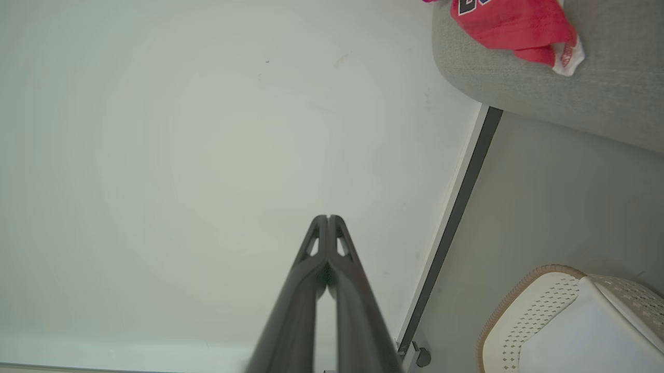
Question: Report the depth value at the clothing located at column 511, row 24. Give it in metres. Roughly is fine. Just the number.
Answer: 0.18

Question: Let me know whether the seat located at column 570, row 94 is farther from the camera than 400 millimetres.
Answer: No.

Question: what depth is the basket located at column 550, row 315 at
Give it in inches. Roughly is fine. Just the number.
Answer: 17

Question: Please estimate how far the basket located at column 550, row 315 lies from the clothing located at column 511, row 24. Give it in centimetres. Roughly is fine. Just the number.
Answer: 50

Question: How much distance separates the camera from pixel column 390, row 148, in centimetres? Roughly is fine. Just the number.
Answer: 68

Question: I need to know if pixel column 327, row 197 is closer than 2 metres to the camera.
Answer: Yes.

